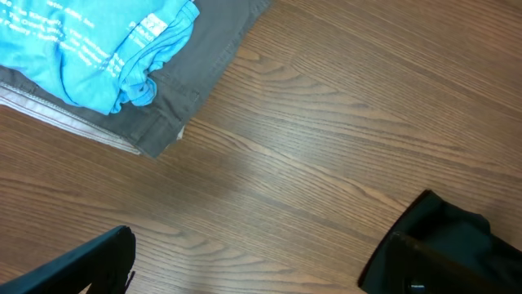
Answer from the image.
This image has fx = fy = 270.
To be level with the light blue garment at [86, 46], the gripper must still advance 22.4 centimetres.
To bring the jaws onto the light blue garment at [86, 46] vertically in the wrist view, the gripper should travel 4.7 centimetres up.
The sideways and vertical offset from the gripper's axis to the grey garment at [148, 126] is 13.0 centimetres to the left and 3.9 centimetres down.
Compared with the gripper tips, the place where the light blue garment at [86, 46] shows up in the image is higher.
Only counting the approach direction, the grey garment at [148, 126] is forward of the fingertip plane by 21.1 centimetres.
